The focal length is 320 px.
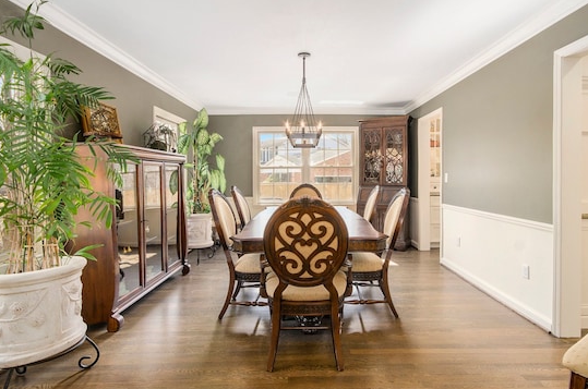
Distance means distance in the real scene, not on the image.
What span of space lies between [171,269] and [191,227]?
1.08m

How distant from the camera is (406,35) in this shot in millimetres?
2770

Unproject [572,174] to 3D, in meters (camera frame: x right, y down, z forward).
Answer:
(2.02, -0.14, 2.21)

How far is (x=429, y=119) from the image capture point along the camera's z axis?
4.74m

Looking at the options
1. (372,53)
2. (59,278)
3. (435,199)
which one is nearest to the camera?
(59,278)

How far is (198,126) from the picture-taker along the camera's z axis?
5.01 meters

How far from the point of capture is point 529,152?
2539mm

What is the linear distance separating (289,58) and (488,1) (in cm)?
185

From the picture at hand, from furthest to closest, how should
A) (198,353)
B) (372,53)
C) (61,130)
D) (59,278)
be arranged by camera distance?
1. (372,53)
2. (61,130)
3. (198,353)
4. (59,278)

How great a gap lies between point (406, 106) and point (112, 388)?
18.0 ft

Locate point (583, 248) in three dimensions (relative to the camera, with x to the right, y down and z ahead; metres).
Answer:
(2.26, 0.42, 2.37)

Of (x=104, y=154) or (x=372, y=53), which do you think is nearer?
(x=104, y=154)

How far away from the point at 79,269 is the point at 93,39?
2113 millimetres

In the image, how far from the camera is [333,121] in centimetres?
590

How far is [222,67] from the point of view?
3.69 meters

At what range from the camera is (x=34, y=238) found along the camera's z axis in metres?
1.85

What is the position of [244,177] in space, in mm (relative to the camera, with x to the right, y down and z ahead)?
(-918, -333, 6013)

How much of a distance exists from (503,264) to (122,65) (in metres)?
4.31

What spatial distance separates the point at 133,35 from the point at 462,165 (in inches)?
146

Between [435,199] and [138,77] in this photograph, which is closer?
[138,77]

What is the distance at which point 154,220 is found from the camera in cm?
315

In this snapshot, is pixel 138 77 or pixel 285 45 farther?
pixel 138 77

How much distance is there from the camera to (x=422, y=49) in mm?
3083
